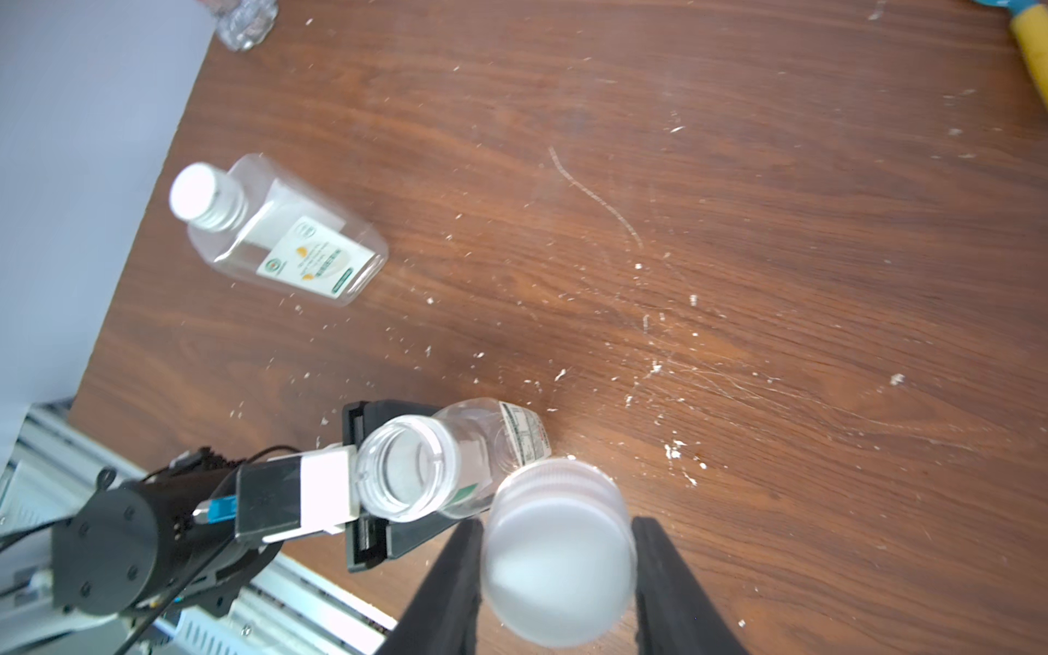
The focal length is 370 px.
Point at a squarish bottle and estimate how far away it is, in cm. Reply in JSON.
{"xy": [271, 233], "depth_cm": 29.0}
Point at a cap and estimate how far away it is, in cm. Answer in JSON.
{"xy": [205, 198], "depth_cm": 25.5}
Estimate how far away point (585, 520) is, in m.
0.08
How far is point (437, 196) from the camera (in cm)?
40.3
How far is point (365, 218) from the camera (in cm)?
41.4
